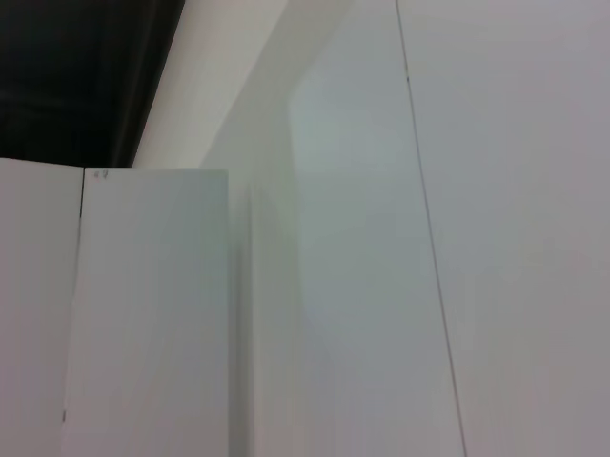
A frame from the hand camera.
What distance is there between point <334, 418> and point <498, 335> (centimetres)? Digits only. 37.1
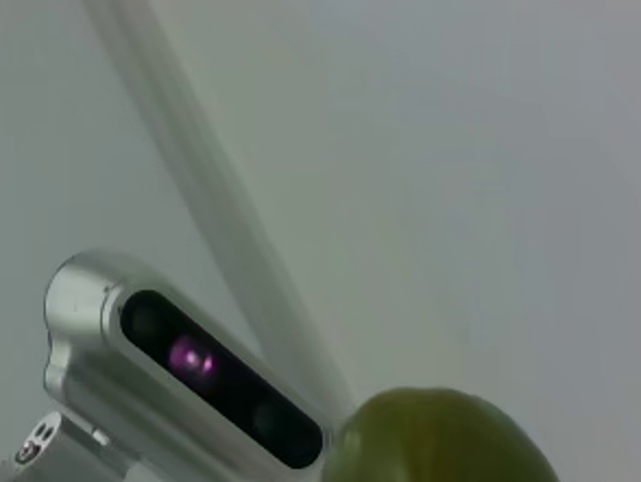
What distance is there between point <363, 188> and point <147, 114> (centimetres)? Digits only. 40.0
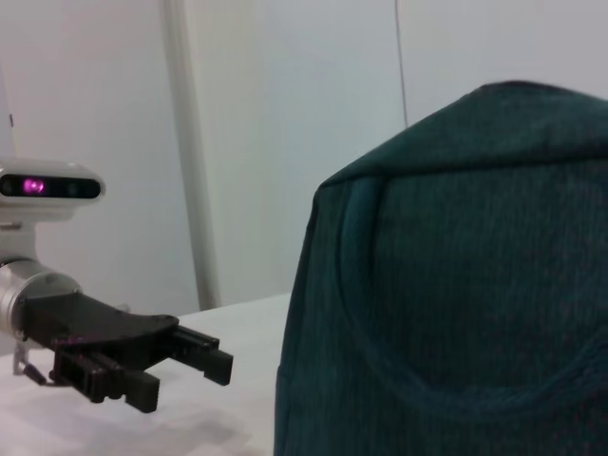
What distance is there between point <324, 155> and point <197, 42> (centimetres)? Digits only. 50.4
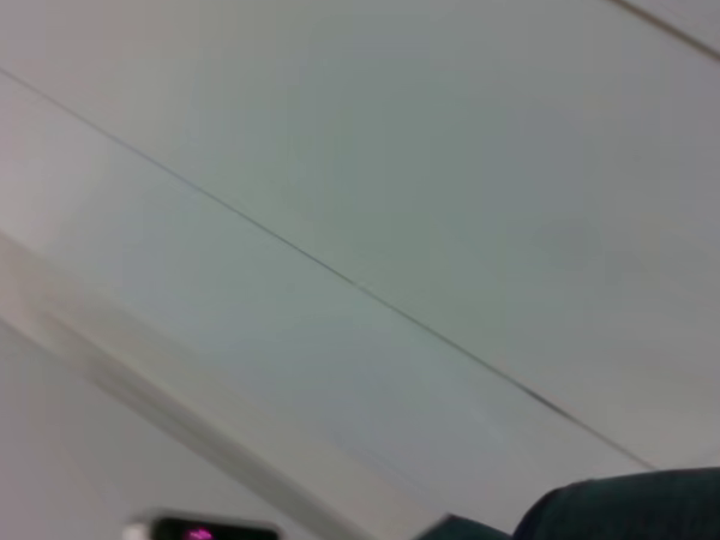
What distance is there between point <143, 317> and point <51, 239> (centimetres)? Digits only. 16.4
